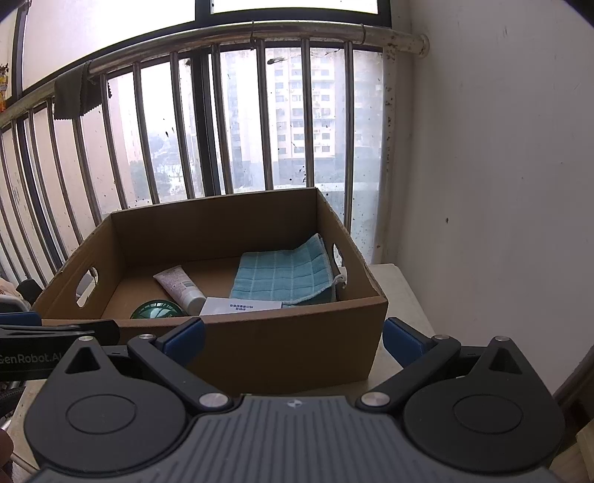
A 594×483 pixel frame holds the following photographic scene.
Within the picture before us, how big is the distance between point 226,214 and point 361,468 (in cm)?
42.2

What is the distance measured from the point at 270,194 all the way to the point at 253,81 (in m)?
0.420

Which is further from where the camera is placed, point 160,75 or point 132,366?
point 160,75

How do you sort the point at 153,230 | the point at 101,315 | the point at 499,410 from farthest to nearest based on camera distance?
the point at 153,230 → the point at 101,315 → the point at 499,410

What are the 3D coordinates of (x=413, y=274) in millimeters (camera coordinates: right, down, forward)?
(369, 56, 842)

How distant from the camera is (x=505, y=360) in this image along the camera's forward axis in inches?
2.70

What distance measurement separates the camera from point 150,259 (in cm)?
44.9

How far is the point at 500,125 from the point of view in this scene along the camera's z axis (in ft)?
1.244

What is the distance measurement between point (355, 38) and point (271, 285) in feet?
2.100

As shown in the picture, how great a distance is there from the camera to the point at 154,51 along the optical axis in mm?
497

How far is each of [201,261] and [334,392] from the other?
1.036 ft

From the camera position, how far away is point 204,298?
33.6 centimetres

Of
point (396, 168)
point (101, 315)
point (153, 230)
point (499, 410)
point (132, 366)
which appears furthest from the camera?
point (396, 168)

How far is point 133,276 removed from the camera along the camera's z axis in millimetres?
432

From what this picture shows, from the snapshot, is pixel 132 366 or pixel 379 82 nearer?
pixel 132 366

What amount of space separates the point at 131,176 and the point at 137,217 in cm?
42.0

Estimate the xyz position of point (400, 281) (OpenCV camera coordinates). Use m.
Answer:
(0.156, 0.038, 0.402)

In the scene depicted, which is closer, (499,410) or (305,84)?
(499,410)

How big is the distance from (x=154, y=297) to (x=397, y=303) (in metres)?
0.360

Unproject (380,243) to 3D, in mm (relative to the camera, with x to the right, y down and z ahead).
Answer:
(277, -43, 906)

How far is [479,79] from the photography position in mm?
394

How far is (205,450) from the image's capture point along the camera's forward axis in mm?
40

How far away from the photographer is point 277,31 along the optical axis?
0.511 m
